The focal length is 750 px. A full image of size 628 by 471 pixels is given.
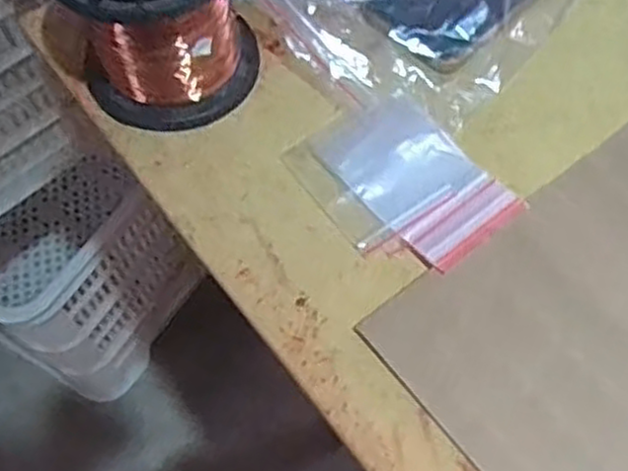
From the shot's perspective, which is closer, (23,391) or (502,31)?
(502,31)

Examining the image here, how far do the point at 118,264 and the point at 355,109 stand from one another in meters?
0.62

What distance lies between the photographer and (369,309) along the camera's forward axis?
37.0cm

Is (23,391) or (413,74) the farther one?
(23,391)

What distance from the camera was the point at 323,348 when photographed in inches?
14.24

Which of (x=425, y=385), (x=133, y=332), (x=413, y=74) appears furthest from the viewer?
(x=133, y=332)

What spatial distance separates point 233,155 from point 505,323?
176 mm

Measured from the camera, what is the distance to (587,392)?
341 mm

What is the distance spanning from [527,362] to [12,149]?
0.68 meters

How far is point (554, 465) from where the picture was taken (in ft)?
1.06

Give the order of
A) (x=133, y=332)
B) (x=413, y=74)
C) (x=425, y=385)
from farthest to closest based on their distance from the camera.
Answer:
(x=133, y=332) > (x=413, y=74) > (x=425, y=385)

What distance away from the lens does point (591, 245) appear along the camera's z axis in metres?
0.38

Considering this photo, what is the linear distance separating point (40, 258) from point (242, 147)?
930mm

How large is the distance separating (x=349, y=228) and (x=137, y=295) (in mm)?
716

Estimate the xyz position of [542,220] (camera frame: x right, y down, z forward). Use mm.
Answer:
(120, -8, 384)

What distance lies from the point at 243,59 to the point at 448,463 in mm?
255

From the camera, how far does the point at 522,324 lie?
35.8 cm

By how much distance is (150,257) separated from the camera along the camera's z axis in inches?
40.80

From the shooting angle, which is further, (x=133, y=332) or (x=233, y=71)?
(x=133, y=332)

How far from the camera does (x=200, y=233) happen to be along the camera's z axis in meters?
0.40

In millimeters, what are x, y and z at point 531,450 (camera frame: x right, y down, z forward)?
(98, 97, 326)

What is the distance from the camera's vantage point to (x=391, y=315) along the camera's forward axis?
0.37 m

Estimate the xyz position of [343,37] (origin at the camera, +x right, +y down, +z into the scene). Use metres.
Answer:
(0.017, -0.109, 0.423)
